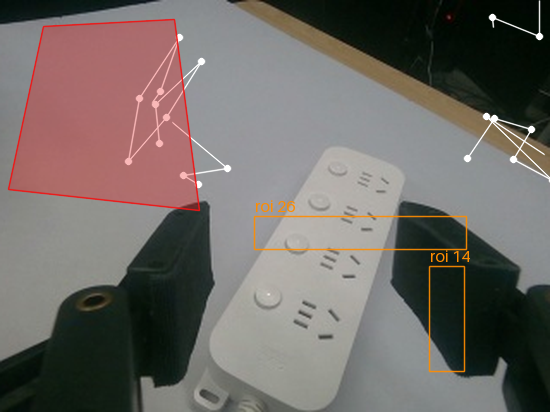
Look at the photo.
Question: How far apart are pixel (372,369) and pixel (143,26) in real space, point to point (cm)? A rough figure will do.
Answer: 52

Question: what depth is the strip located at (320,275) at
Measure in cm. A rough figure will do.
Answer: 22

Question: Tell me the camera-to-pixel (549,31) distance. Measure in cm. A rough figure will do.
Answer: 153

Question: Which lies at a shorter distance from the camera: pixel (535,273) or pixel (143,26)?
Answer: pixel (535,273)

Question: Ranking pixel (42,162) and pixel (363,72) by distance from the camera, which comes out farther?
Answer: pixel (363,72)

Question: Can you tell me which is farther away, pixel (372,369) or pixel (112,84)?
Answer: pixel (112,84)

